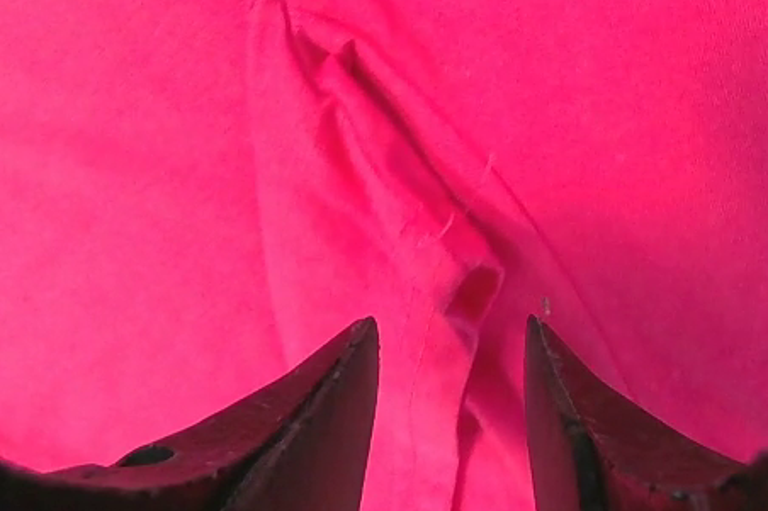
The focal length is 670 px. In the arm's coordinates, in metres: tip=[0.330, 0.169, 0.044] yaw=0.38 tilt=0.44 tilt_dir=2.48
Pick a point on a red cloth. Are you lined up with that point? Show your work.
Red cloth: at (252, 99)
Spot straight below the gripper: (471, 286)
Gap right in the image ≈ -0.056 m
Gap up in the image ≈ 0.042 m
Image right, in the arm's axes = (cos(yaw), sin(yaw)) = (cos(0.38), sin(0.38)) = (0.929, 0.371)
Image up, in the arm's axes = (-sin(yaw), cos(yaw)) = (-0.371, 0.929)
Move = gap right · image right + gap up · image up = -0.056 · (0.929, 0.371) + 0.042 · (-0.371, 0.929) = (-0.068, 0.018) m
Goal = tip + move = (0.330, 0.169) + (-0.068, 0.018) = (0.262, 0.187) m
Distance to move = √((-0.068)² + 0.018²) = 0.070 m
Lined up (within 0.02 m)? 0.070 ≥ 0.02, so no
